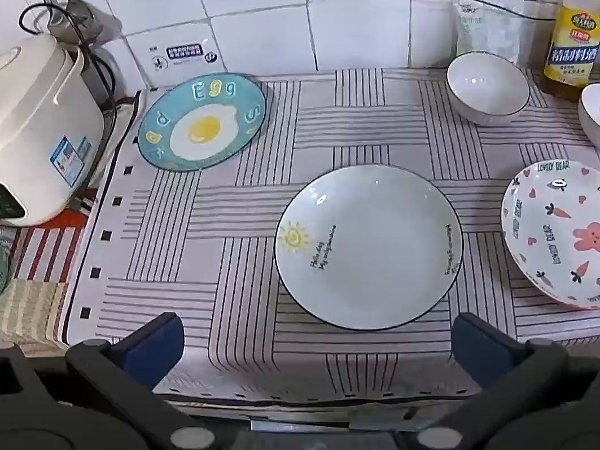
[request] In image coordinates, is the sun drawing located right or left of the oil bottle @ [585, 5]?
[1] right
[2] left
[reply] 2
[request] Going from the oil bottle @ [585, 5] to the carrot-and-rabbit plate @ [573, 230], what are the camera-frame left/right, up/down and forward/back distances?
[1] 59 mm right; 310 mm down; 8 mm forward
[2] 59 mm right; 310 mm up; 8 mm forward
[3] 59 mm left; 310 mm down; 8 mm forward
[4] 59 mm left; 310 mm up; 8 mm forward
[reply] 3
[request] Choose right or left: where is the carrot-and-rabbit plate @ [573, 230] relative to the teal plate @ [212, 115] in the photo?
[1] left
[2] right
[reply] 2
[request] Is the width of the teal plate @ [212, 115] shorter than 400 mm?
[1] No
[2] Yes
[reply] 2
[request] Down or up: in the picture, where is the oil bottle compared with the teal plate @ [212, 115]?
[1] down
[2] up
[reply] 2
